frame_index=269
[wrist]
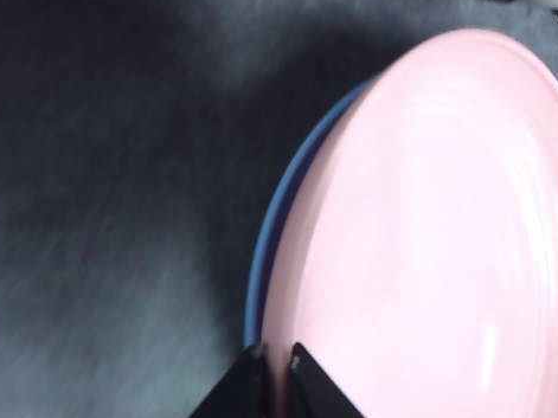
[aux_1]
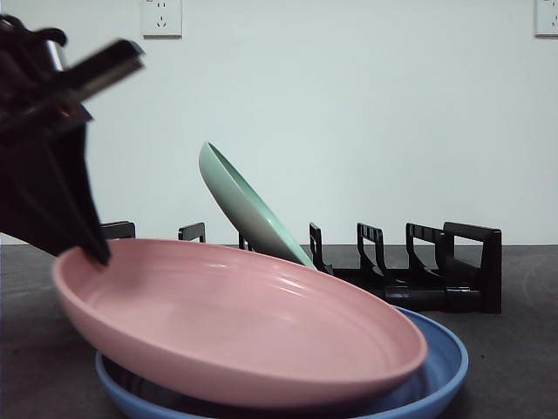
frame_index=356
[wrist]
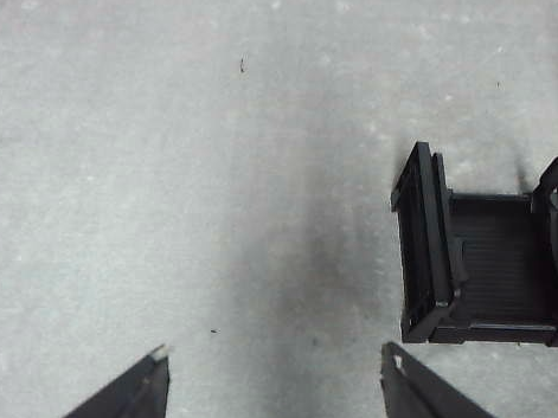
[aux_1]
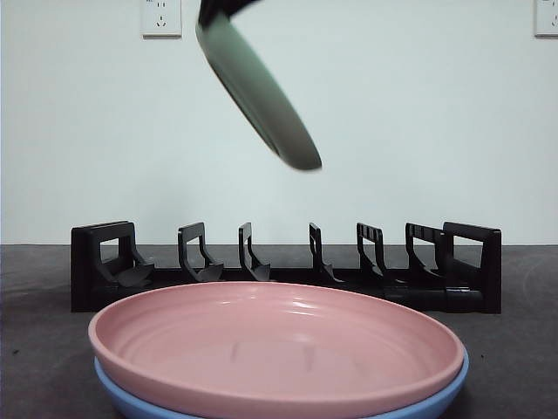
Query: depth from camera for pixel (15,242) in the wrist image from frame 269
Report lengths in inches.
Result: 6.4 inches
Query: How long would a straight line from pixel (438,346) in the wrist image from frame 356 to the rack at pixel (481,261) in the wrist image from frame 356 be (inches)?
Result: 2.9 inches
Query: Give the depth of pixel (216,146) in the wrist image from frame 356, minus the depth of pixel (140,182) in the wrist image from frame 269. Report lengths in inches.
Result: 11.1 inches
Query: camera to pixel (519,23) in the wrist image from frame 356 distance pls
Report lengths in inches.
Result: 21.5 inches
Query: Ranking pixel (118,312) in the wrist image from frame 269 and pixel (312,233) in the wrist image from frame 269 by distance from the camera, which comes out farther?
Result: Pixel (118,312) in the wrist image from frame 269
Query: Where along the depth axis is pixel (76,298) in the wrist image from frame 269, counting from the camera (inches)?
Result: 6.6 inches
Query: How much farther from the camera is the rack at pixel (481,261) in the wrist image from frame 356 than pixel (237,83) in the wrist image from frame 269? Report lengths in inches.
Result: 8.2 inches
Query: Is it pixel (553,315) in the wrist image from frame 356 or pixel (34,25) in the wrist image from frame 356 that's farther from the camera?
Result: Pixel (34,25) in the wrist image from frame 356
